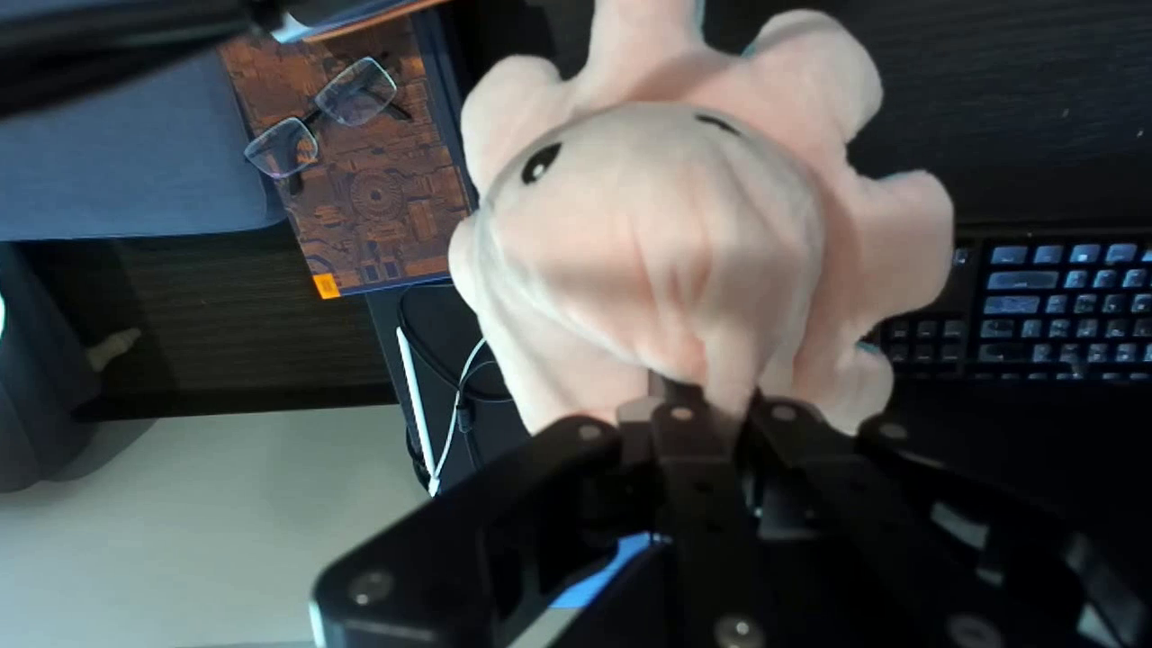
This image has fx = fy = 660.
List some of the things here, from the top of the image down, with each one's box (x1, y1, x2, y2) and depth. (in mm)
1. gray chair: [0, 0, 285, 491]; 819 mm
2. brown book: [220, 17, 470, 298]; 480 mm
3. eyeglasses: [244, 57, 411, 179]; 441 mm
4. black keyboard: [868, 231, 1152, 381]; 479 mm
5. black cable: [397, 283, 512, 403]; 572 mm
6. black cable: [456, 360, 497, 470]; 593 mm

